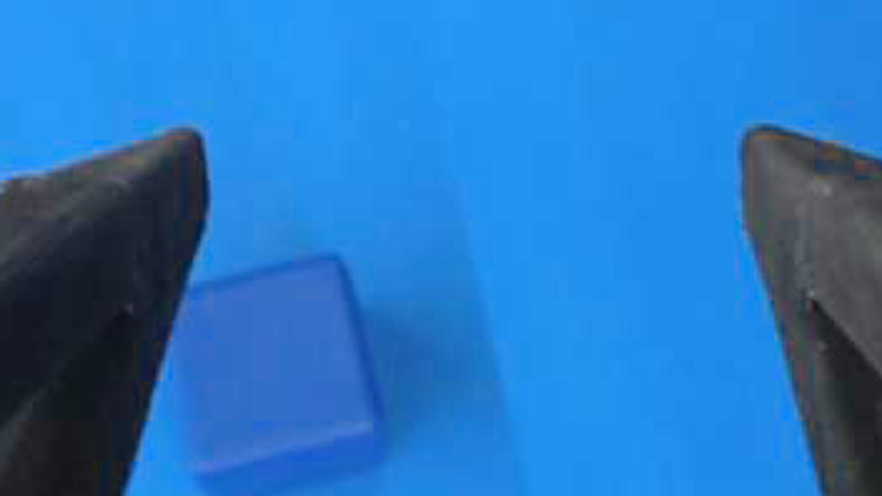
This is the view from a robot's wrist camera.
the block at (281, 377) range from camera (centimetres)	33.3
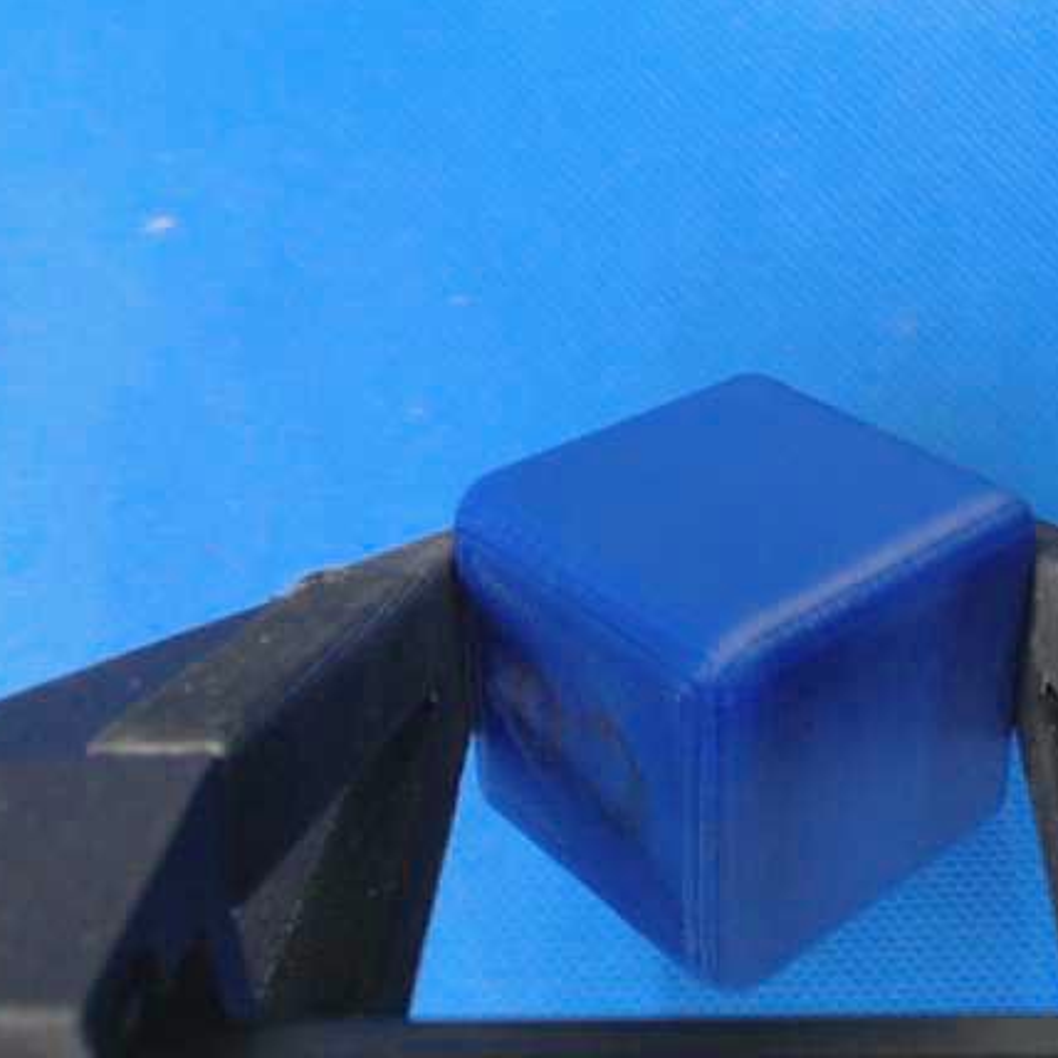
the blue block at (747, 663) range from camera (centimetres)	12.4
